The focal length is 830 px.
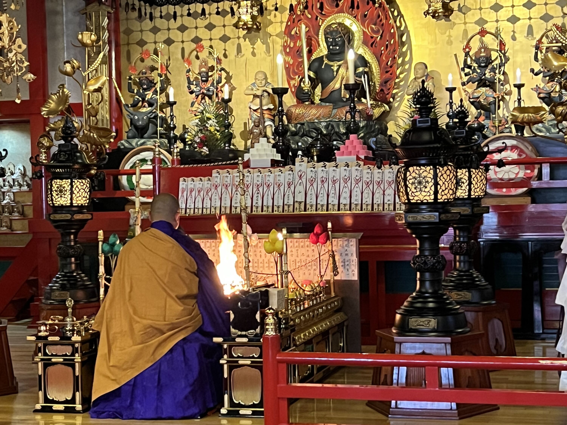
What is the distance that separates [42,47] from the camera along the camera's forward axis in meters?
10.1

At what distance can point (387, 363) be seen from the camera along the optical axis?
9.91 ft

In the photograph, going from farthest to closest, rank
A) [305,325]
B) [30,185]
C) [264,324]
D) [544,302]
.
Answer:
[30,185], [544,302], [305,325], [264,324]

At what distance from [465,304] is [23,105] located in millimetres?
6550

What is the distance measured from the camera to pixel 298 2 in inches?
415

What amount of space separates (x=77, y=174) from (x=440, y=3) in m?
5.22

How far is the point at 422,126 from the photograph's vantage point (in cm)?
425

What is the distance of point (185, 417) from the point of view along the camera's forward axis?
14.0ft

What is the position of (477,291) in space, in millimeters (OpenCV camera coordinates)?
(1229, 501, 5266)

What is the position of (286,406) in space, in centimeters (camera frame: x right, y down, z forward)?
(1, 74, 318)

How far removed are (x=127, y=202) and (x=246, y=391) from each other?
5.03 m

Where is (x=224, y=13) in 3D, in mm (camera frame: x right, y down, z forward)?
(-794, -2659, 11109)

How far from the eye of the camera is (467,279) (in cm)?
542

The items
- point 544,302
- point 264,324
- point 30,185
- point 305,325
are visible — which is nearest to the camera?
point 264,324

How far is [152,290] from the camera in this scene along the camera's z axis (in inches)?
171

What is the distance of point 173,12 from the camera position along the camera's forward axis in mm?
11195

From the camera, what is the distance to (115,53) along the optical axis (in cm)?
1097

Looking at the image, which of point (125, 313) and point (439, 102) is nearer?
point (125, 313)

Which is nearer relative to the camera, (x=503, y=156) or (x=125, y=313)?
(x=125, y=313)

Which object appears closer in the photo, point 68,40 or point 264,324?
point 264,324

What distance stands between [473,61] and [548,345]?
435 centimetres

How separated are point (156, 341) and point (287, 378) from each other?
4.11 feet

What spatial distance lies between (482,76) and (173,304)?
613 cm
